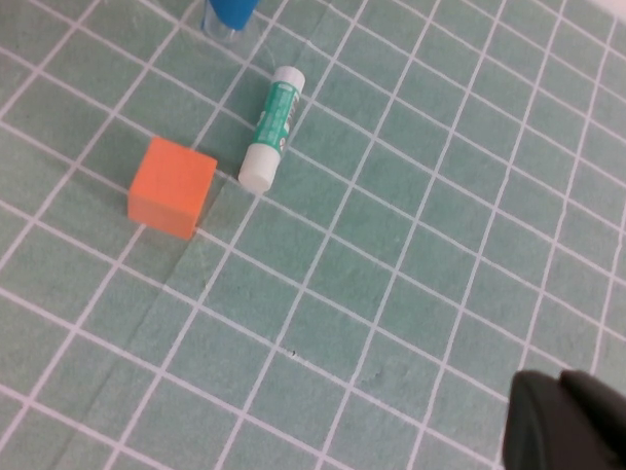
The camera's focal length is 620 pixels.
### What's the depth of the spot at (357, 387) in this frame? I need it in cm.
Its depth is about 35.5 centimeters.

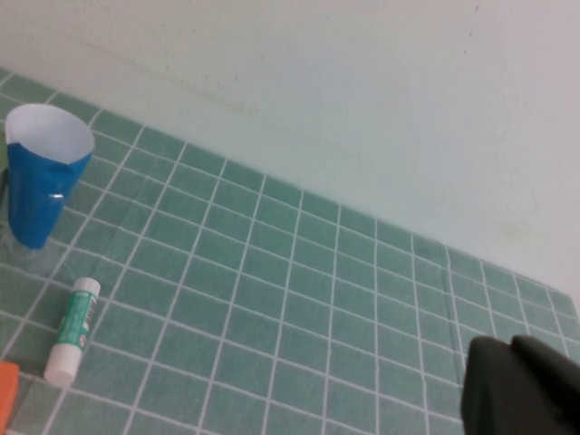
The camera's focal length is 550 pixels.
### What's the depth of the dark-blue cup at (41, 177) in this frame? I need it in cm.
Its depth is about 36.1 centimeters.

